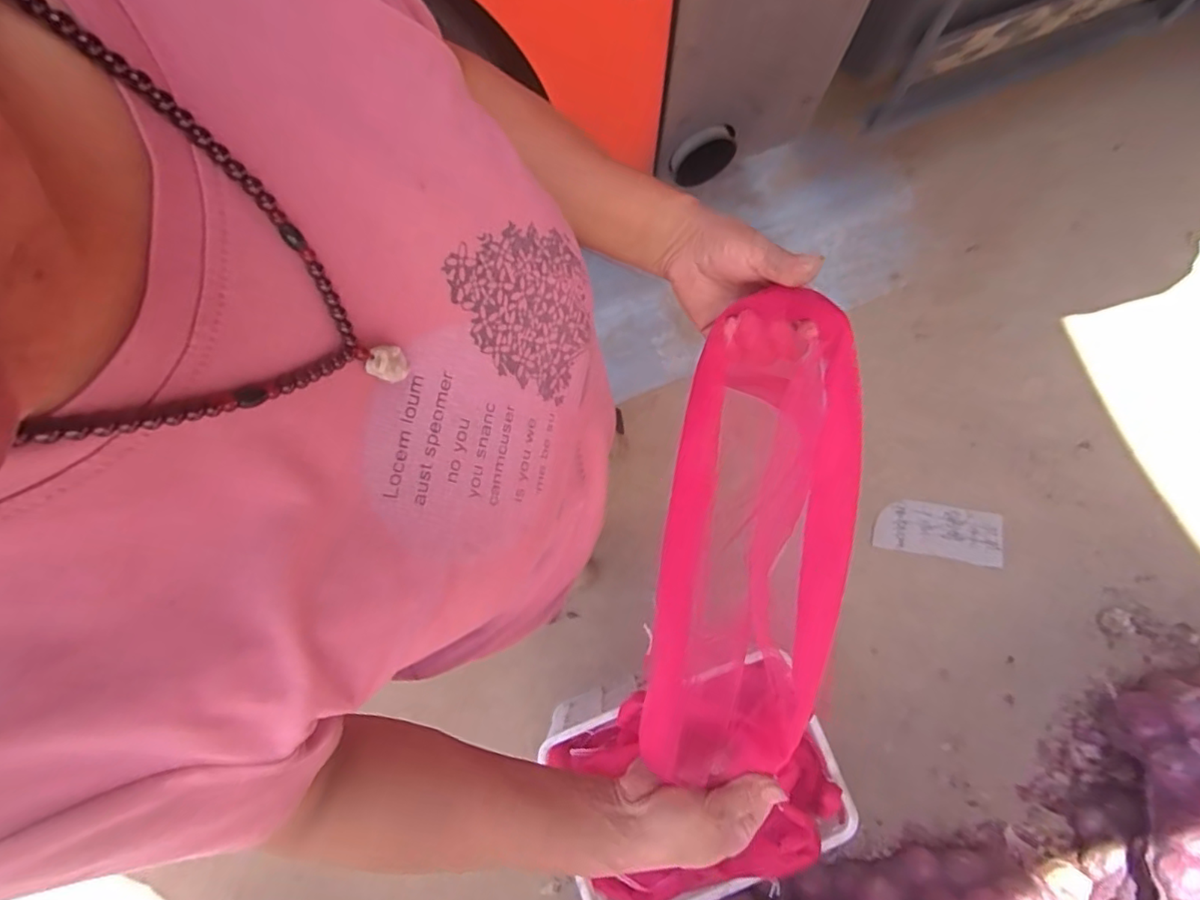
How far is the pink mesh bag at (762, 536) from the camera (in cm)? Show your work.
Endpoints: (801, 287), (718, 781)
Physical span: about 39.0 cm
Span in the image = sqrt((801 - 718)^2 + (781 - 287)^2) = 501 px
Focal length: about 570 px
Distance from the camera = focal length * physical span / span in the image = 570 * 39.0 / 501 = 44.4 cm
